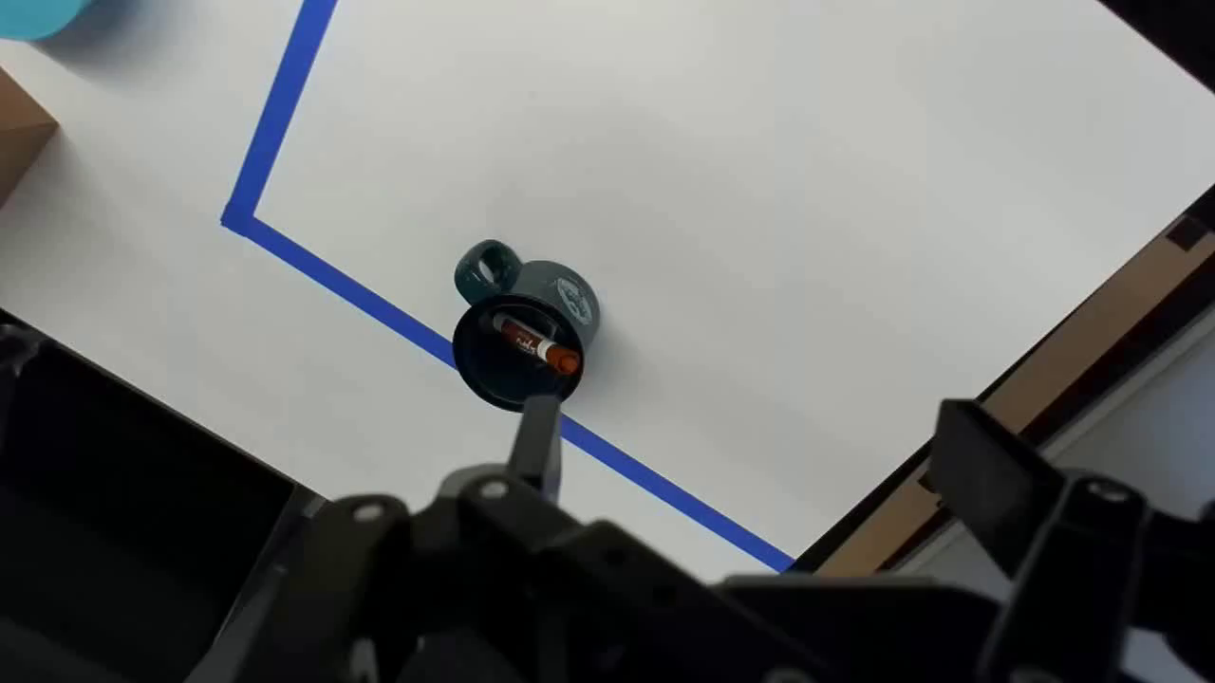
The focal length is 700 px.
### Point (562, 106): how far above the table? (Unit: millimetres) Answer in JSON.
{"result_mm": 0}

